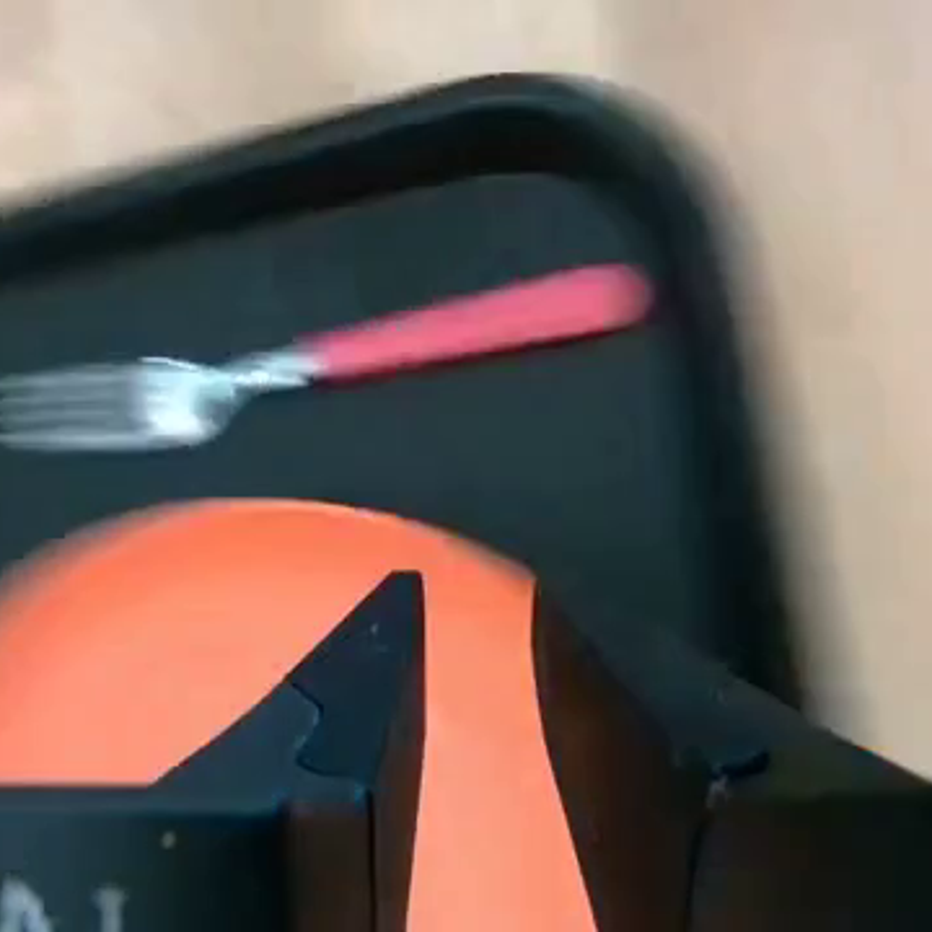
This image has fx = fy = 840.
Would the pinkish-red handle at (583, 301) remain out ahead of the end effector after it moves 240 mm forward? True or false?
False
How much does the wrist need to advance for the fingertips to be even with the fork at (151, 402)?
166 mm
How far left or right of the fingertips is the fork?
Left: 92 mm
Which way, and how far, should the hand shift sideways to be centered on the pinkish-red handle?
Right: 41 mm
